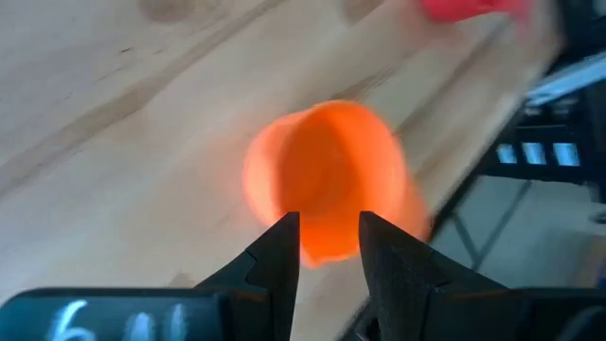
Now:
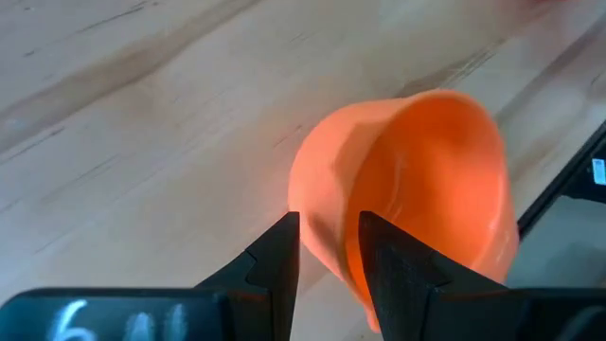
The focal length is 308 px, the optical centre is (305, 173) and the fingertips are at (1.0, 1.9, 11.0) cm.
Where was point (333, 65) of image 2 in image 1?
[274, 85]
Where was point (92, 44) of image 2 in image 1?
[101, 90]
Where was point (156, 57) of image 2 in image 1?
[147, 93]
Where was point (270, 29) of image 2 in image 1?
[227, 64]
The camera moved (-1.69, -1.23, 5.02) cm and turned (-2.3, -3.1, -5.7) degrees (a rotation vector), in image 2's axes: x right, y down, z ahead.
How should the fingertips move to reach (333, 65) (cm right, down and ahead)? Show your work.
In image 1: (274, 85)
Lens distortion: small
Without the rotation = (274, 85) rotated by (2.3, 3.1, 5.7) degrees = (300, 70)
Shift in x = 300 − 333 = -33 px
Pixels from centre = 300 − 305 = -5 px
Depth = (focal length × move right − pixels from centre × move ahead) / shift = (308 × (-1.69) − (-5) × 5.02) / (-33) = (-520.52 − (-25.1)) / (-33) = -495.42 / (-33) = 15.0 cm
Right of the camera = (x − centre x) × depth / focal length = (333 − 305) × 15.0 / 308 = 1.4 cm
Down from the camera = (y − centre y) × depth / focal length = (65 − 173) × 15.0 / 308 = -5.3 cm
From the fingertips = (right, down, depth) − fingertips = (1.4, -5.3, 15.0) − (1.0, 1.9, 11.0) = (0.4, -7.2, 4.0) cm
Between the fingers? no
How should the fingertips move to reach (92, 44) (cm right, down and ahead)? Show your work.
In image 1: (101, 90)
Lens distortion: small
Without the rotation = (101, 90) rotated by (2.3, 3.1, 5.7) degrees = (131, 61)
Shift in x = 131 − 92 = 39 px
Pixels from centre = 131 − 305 = -174 px
Depth = (focal length × move right − pixels from centre × move ahead) / shift = (308 × (-1.69) − (-174) × 5.02) / 39 = (-520.52 − (-873.48)) / 39 = 352.96 / 39 = 9.1 cm
Right of the camera = (x − centre x) × depth / focal length = (92 − 305) × 9.1 / 308 = -6.3 cm
Down from the camera = (y − centre y) × depth / focal length = (44 − 173) × 9.1 / 308 = -3.8 cm
From the fingertips = (right, down, depth) − fingertips = (-6.3, -3.8, 9.1) − (1.0, 1.9, 11.0) = (-7.3, -5.7, -1.9) cm
Between the fingers? no
